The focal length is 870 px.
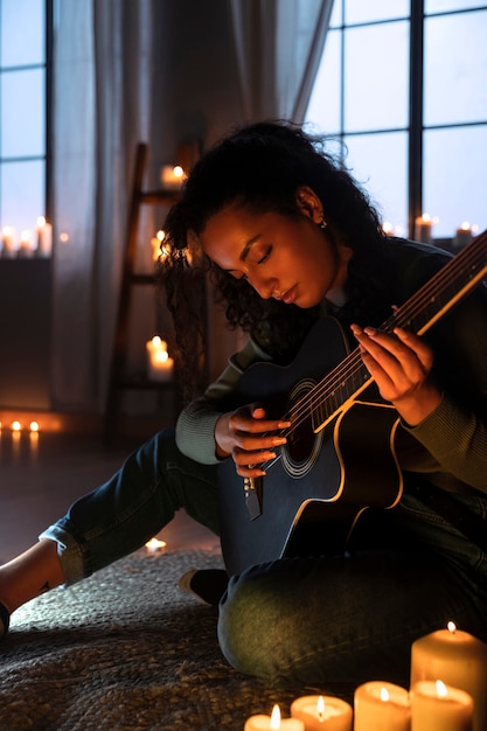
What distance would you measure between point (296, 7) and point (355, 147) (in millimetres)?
586

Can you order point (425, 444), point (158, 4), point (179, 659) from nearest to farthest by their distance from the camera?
point (425, 444), point (179, 659), point (158, 4)

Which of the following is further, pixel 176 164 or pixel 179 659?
pixel 176 164

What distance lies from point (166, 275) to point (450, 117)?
2194 mm

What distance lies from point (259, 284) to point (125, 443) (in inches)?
96.4

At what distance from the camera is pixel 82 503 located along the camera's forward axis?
146 centimetres

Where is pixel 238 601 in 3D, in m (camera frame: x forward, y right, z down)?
(1.15, -0.01, 0.31)

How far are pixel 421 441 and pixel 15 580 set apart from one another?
2.32 feet

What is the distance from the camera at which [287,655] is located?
1.11 m

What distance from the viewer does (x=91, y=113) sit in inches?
151

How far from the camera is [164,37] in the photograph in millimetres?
3695

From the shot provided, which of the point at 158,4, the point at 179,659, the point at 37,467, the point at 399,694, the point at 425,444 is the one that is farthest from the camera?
the point at 158,4

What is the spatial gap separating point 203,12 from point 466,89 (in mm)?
1141

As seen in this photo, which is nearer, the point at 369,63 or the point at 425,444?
the point at 425,444

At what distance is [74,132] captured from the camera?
384cm

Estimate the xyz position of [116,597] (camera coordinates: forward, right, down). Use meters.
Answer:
(1.60, -0.23, 0.42)

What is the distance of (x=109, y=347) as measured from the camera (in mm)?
3803

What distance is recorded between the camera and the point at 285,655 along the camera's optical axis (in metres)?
1.11

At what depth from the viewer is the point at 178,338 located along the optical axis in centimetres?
161

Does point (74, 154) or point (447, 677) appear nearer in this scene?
point (447, 677)

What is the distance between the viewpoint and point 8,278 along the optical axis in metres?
4.26

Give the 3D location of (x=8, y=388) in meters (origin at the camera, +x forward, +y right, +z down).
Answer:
(4.30, -1.15, 0.11)

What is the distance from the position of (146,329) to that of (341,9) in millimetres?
1551
